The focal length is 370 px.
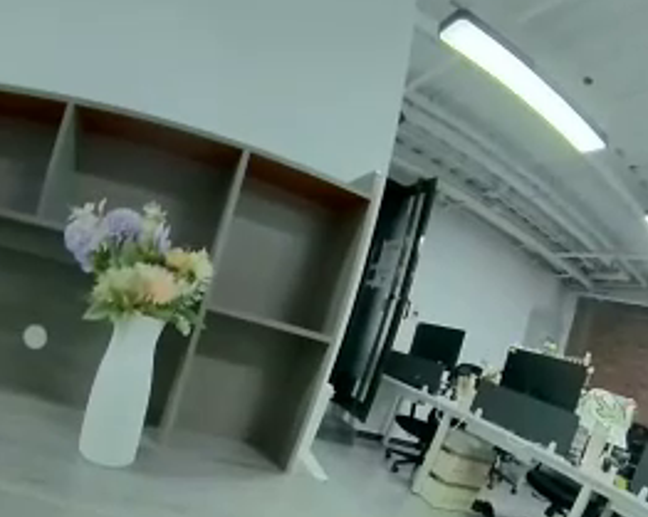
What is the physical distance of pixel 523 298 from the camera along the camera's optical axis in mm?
4424

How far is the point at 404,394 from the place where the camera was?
323.3cm

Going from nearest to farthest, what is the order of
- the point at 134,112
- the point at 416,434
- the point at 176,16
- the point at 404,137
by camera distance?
the point at 134,112 < the point at 176,16 < the point at 416,434 < the point at 404,137

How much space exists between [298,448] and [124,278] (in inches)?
18.18

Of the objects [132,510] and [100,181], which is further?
[100,181]

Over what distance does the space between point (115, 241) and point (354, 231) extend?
1.488ft

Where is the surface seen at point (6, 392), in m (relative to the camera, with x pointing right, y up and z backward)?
(-0.570, -0.229, -0.484)

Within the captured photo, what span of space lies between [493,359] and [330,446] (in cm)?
223.3

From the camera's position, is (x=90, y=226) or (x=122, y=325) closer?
(x=90, y=226)

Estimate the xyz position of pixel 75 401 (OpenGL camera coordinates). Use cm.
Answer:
(-47.5, -27.3, -57.9)

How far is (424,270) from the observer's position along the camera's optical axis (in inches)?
148.88

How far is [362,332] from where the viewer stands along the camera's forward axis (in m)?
3.672

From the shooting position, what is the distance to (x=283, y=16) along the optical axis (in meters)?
0.834

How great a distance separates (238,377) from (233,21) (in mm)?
772

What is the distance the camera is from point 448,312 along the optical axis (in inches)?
154.01

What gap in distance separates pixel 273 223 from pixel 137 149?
1.011 ft

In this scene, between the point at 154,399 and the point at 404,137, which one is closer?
the point at 154,399

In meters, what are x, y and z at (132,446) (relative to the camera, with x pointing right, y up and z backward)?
(-0.266, -0.272, -0.445)

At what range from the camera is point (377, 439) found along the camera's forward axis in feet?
12.250

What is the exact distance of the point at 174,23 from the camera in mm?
725

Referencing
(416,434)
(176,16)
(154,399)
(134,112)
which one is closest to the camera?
(134,112)

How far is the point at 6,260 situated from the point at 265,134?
587 millimetres

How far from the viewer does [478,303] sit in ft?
13.441
